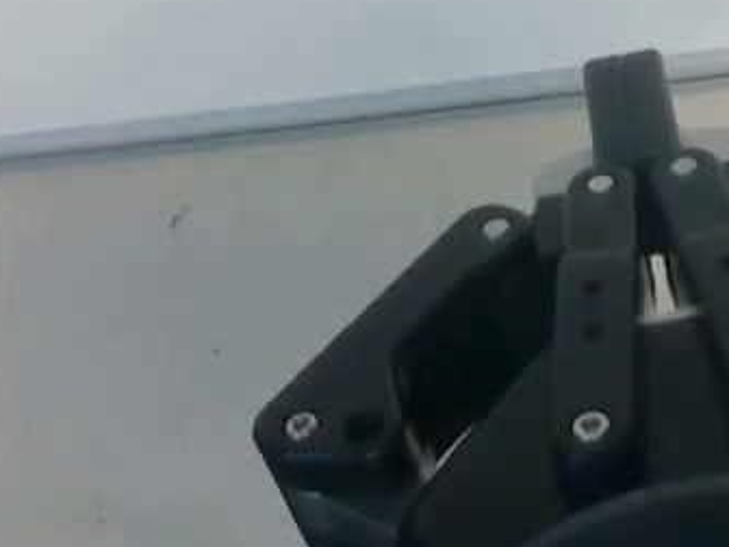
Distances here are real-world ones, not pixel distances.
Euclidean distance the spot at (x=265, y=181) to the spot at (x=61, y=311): 12.8 centimetres
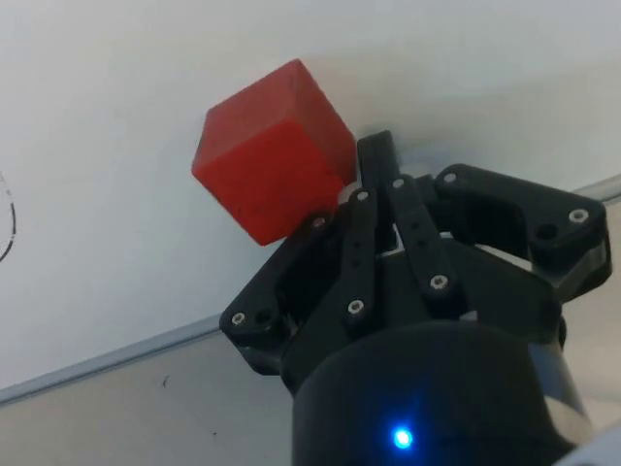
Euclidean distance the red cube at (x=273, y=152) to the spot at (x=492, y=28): 10.3 centimetres
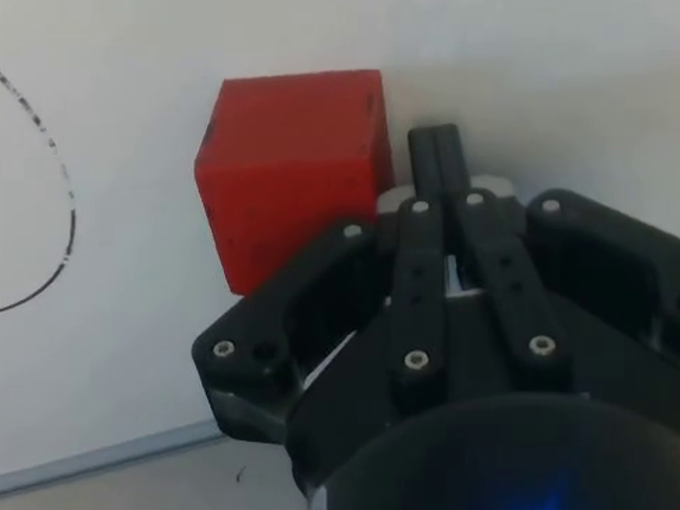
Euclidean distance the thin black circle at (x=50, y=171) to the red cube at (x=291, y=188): 11.4 centimetres
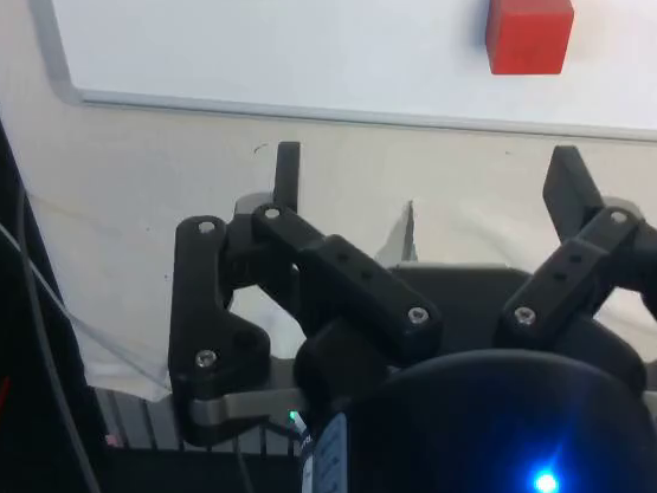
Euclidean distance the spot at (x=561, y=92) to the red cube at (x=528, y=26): 11.4 centimetres
